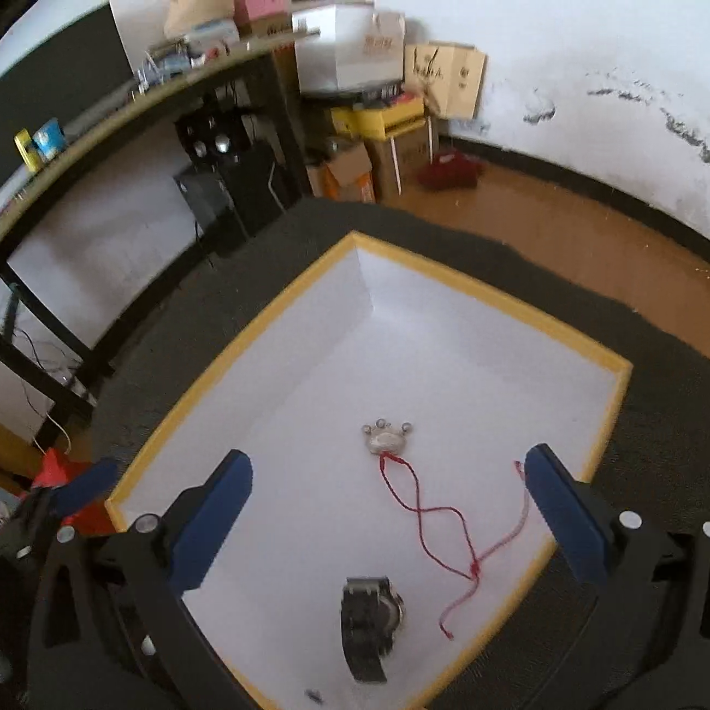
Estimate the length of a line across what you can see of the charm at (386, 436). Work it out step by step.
Actual span ≈ 3.5 cm
Opposite edges: (365, 436), (405, 437)
Span in the image = sqrt((405 - 365)^2 + (437 - 436)^2) = 40 px
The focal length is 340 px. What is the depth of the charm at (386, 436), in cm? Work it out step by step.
Distance from the camera = focal length * actual span / span in the image = 340 * 3.5 / 40 = 29.8 cm
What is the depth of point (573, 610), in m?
0.185
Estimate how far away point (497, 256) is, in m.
0.397
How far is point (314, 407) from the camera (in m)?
0.311
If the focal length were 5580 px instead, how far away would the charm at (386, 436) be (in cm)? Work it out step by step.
Distance from the camera = focal length * actual span / span in the image = 5580 * 3.5 / 40 = 488.2 cm
